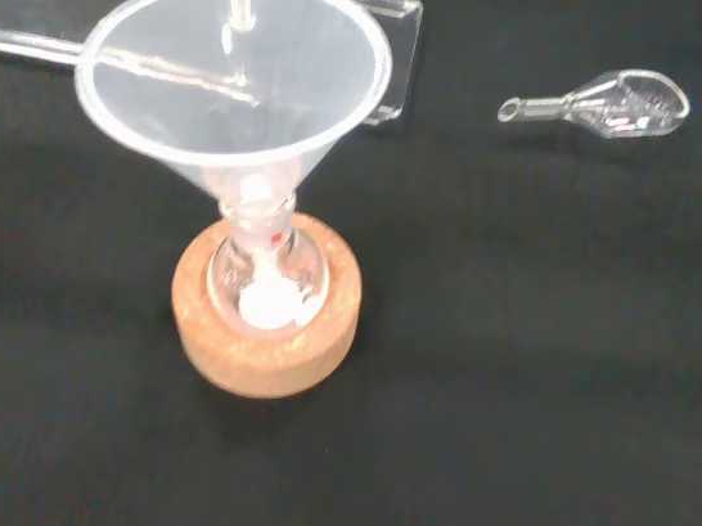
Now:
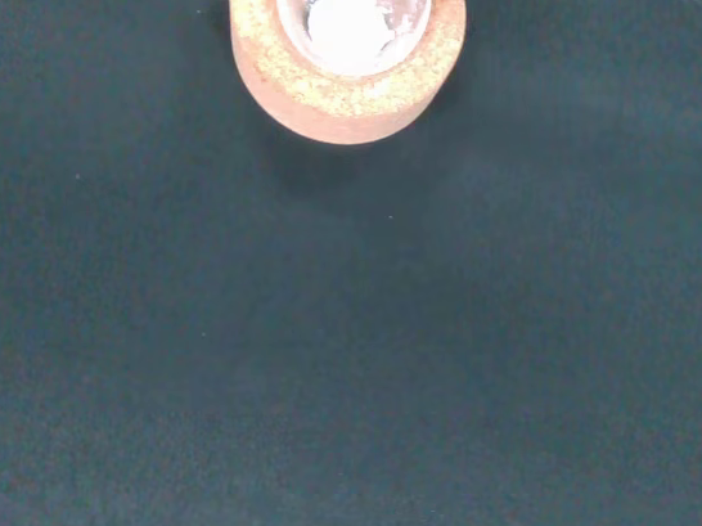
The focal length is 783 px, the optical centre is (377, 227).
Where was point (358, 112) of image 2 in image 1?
[280, 363]
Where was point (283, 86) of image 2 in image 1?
[218, 353]
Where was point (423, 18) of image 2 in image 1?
[325, 284]
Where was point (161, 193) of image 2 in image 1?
[124, 464]
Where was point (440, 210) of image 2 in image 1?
[369, 439]
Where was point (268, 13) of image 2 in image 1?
[202, 300]
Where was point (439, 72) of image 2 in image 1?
[344, 322]
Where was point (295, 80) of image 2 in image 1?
[227, 346]
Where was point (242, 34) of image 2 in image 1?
[183, 319]
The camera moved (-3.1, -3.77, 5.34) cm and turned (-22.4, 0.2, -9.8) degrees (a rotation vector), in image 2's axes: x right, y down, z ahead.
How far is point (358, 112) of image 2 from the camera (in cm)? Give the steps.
Same point in image 1: (280, 363)
Lens distortion: small
Corrected for the turn = (280, 363) rotated by (22.4, -0.2, 9.8) degrees = (281, 35)
Disparity in x = 281 - 358 = -77 px
Pixels from centre = 281 - 377 = -96 px
Depth = (focal length * move right - pixels from centre * move ahead) / disparity = (783 * (-3.1) - (-96) * 5.34) / (-77) = (-2427.3 - (-512.64)) / (-77) = -1914.66 / (-77) = 24.9 cm
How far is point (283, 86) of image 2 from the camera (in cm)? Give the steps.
Same point in image 1: (218, 353)
Lens distortion: small
Corrected for the turn = (218, 353) rotated by (22.4, -0.2, 9.8) degrees = (219, 14)
Disparity in y = 14 - 86 = -72 px
Pixels from centre = 14 - 227 = -213 px
Depth = (focal length * move down - pixels from centre * move ahead) / disparity = (783 * (-3.77) - (-213) * 5.34) / (-72) = (-2951.91 - (-1137.42)) / (-72) = -1814.49 / (-72) = 25.2 cm
